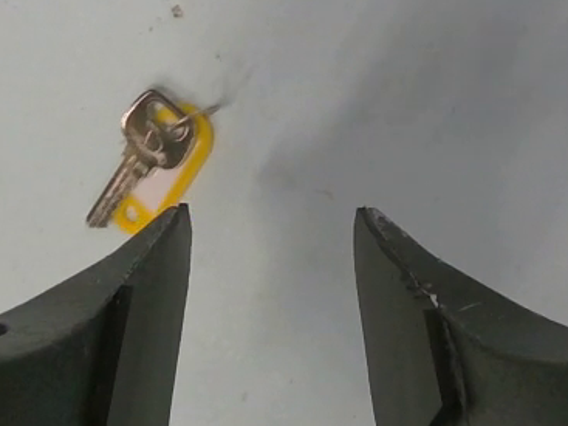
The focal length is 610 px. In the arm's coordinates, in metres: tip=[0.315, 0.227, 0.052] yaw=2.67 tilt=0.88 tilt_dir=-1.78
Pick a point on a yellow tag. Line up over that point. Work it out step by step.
Yellow tag: pixel (161, 189)
Spot straight below the gripper: (316, 197)
Gap right in the image ≈ -0.054 m
Gap up in the image ≈ 0.002 m
Image right, in the arm's axes = (cos(yaw), sin(yaw)) = (cos(2.67), sin(2.67)) = (-0.891, 0.454)
Image up, in the arm's axes = (-sin(yaw), cos(yaw)) = (-0.454, -0.891)
Move = gap right · image right + gap up · image up = -0.054 · (-0.891, 0.454) + 0.002 · (-0.454, -0.891) = (0.047, -0.026) m
New position = tip + move = (0.315, 0.227) + (0.047, -0.026) = (0.362, 0.201) m
Distance to move = √(0.047² + (-0.026)²) = 0.054 m
Lined up already (within 0.02 m)? 0.054 ≥ 0.02, so no
